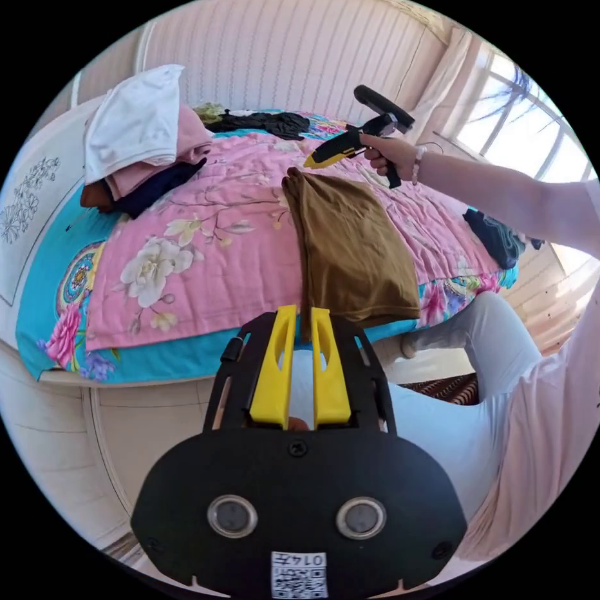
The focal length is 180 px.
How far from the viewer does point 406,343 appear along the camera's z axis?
89.7 centimetres

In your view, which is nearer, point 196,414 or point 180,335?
point 180,335

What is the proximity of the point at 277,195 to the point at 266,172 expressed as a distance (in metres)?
0.133

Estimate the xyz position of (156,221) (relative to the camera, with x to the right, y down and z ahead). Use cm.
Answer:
(-30.4, -16.7, 29.1)

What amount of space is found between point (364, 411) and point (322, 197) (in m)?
0.446

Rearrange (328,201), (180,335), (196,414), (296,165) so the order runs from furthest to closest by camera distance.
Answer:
(196,414) > (296,165) > (328,201) > (180,335)

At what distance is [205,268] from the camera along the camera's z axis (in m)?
0.271

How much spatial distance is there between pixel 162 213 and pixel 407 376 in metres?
1.260

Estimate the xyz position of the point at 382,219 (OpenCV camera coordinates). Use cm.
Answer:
(21.0, -20.9, 40.9)

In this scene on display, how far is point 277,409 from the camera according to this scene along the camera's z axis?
61mm

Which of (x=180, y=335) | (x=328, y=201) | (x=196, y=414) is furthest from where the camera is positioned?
(x=196, y=414)

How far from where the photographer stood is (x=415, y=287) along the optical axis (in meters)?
0.343

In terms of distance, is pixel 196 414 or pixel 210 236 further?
pixel 196 414

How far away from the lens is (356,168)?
59.3cm

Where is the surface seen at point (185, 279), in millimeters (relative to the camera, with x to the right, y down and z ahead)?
(-184, -35, 258)

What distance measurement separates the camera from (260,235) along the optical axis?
320mm

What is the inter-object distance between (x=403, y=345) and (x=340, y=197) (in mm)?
871

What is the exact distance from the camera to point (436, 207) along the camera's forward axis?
0.568m

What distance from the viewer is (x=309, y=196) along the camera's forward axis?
0.382 m

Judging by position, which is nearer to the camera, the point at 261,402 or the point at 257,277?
the point at 261,402

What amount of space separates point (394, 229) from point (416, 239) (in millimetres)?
81

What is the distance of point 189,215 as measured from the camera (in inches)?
12.26

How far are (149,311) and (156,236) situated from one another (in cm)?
15.2
